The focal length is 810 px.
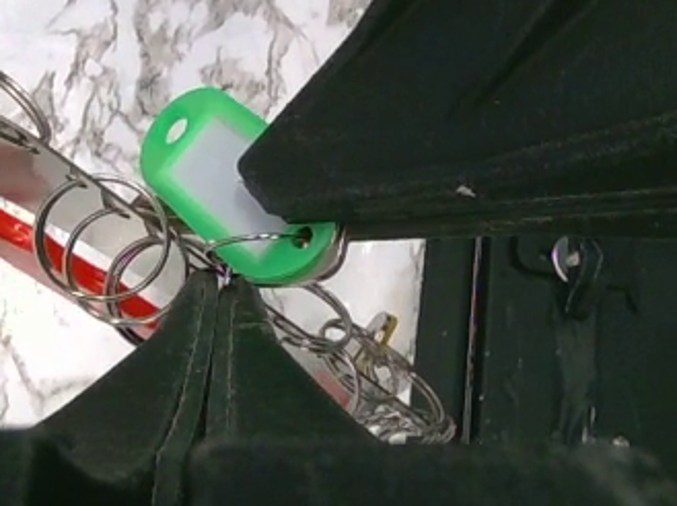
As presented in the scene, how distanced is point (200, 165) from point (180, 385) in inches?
2.28

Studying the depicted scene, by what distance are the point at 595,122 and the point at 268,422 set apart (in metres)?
0.053

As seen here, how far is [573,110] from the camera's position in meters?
0.101

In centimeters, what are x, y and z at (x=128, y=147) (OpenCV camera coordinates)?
(-10.5, -5.3, 39.2)

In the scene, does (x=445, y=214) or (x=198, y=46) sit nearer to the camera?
(x=445, y=214)

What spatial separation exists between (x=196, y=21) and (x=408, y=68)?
12.99 inches

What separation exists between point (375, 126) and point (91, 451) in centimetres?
6.3

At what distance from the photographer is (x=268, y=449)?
0.114ft

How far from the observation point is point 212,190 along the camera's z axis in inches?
5.45

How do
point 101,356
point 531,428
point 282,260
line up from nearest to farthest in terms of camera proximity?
point 282,260, point 101,356, point 531,428

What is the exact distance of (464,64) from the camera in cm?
11.1

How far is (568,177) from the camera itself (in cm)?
9.8

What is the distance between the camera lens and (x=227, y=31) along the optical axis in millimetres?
423

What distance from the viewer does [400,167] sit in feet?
0.364

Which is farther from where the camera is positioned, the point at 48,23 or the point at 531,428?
the point at 531,428

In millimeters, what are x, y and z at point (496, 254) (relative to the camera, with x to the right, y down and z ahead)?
(84, 0, 443)

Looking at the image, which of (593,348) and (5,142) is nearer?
(5,142)

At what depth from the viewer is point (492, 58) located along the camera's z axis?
107mm

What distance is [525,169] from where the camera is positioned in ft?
0.325

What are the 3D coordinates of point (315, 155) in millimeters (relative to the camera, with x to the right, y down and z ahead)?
(-4, -15, 119)

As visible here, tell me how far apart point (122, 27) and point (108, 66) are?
24 millimetres

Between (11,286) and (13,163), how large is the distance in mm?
209

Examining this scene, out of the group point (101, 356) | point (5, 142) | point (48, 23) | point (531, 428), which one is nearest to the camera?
point (5, 142)
